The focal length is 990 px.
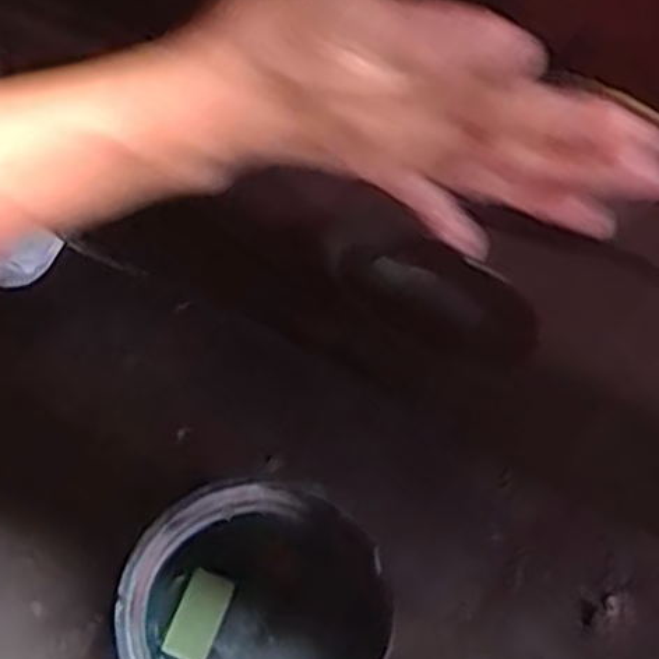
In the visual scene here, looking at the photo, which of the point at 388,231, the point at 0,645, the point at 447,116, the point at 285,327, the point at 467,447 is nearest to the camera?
the point at 447,116

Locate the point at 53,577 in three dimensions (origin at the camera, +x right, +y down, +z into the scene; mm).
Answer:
(-325, 292, 1140)

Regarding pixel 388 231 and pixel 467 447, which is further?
pixel 467 447

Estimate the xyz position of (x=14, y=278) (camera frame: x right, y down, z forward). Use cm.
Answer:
(-36.4, -5.9, 112.3)

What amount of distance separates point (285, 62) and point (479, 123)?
0.085 m

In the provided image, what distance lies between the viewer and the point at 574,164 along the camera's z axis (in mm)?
423

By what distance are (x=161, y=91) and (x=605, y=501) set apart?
57.3 cm

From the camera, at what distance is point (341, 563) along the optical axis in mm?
1006

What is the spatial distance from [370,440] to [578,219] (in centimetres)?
80.4

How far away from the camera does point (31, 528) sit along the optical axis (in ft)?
3.799

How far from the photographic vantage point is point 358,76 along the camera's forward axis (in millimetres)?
402

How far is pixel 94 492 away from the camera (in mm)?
1222

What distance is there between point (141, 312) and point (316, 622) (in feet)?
1.504

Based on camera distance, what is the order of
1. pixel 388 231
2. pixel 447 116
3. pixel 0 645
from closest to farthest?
pixel 447 116
pixel 388 231
pixel 0 645

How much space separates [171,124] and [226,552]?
77.7 cm

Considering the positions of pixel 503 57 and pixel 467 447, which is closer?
pixel 503 57

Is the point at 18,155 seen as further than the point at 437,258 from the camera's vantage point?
No

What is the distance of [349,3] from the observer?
1.298 ft

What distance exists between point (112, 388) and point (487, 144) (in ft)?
3.044

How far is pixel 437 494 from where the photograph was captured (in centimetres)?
121.0

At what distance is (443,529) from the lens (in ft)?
3.917

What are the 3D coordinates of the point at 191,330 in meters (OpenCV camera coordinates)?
(-0.178, 0.001, 1.274)

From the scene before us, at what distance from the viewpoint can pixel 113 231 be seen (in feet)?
3.027
